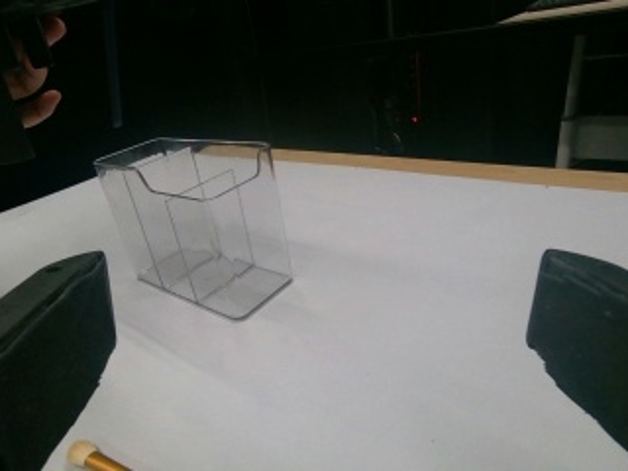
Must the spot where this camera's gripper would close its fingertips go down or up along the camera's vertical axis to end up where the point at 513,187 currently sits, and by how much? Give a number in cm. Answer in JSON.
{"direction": "up", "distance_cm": 5.1}

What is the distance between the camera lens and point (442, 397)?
207 millimetres

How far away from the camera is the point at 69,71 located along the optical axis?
112.2cm

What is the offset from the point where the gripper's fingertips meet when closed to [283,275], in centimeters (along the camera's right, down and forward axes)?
(-2.2, 2.2, 19.0)

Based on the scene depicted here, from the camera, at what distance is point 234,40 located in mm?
1512

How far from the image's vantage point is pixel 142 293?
1.065ft

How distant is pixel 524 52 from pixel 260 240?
1638 millimetres

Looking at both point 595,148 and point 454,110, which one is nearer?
point 595,148

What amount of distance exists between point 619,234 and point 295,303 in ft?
0.764

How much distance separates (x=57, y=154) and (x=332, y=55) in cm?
85.9

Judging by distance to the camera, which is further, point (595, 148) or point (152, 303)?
point (595, 148)

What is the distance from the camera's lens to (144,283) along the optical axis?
13.25 inches

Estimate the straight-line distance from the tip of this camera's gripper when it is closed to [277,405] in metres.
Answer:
0.128

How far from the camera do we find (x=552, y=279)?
81mm

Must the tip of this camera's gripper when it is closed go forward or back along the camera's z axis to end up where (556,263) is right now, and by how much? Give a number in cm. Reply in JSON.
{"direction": "back", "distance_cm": 3.3}

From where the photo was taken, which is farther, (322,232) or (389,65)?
(389,65)

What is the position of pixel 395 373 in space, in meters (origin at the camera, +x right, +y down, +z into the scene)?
(0.041, 0.071, 0.223)

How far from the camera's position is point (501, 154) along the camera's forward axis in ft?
5.635

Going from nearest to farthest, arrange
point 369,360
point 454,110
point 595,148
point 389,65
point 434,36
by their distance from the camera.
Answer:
point 369,360 → point 434,36 → point 595,148 → point 454,110 → point 389,65

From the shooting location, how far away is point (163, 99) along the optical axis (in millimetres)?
1409

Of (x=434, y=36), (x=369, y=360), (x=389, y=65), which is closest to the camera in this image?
(x=369, y=360)

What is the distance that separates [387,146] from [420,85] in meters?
0.379

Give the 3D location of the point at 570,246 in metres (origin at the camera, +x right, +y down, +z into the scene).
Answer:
(0.177, 0.007, 0.310)

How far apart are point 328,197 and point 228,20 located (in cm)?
130.1

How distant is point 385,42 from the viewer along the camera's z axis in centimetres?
121.1

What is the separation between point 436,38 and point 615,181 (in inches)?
32.80

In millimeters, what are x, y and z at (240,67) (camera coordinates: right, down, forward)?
(-274, -622, 1561)
